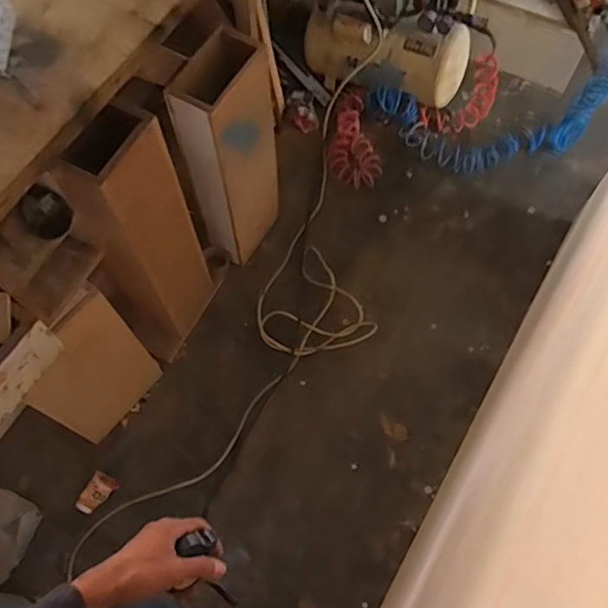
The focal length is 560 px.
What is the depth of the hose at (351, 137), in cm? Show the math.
Endpoints: (345, 89), (370, 186)
Physical size: about 31.6 cm
Size in pixels = sqrt((370 - 345)^2 + (186 - 89)^2) = 100 px
Depth = focal length * physical size / size in pixels = 560 * 31.6 / 100 = 177.0 cm
